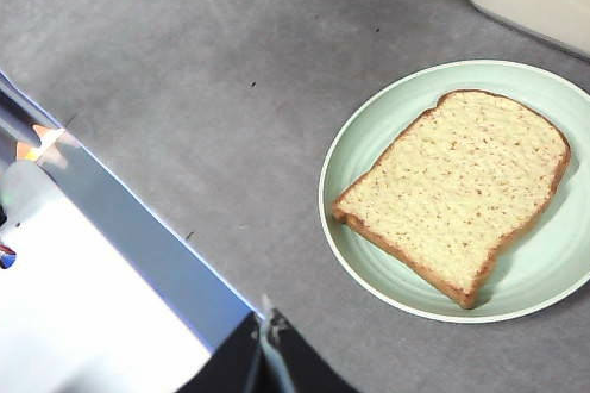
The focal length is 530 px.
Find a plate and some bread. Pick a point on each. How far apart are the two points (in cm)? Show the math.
Plate: pixel (579, 229), depth ≈ 34.6 cm
Bread: pixel (465, 180), depth ≈ 36.6 cm
Offset across the image ≈ 7.3 cm
Depth offset = 36.6 - 34.6 = 2.0 cm
Straight-line distance = √(offset across the image² + depth offset²) = √(7.3² + 2.0²) = 7.6 cm
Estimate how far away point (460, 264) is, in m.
0.342
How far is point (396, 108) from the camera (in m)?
0.414
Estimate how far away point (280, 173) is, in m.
0.448
